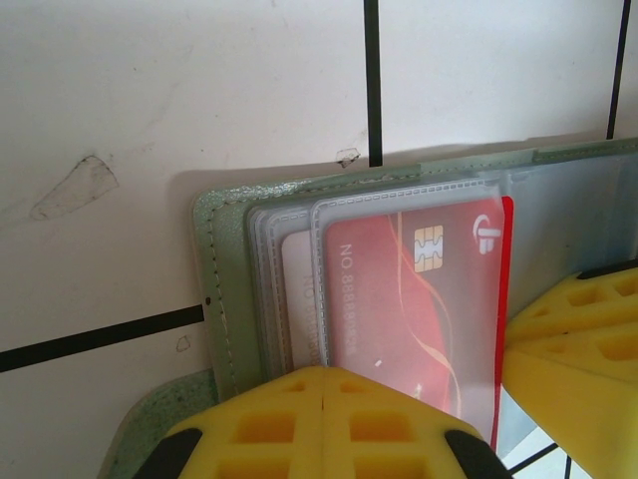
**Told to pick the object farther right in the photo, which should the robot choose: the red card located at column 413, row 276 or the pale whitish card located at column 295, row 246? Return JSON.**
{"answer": "the red card"}

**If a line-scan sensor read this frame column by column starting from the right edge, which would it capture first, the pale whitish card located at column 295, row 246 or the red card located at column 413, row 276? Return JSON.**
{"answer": "the red card"}

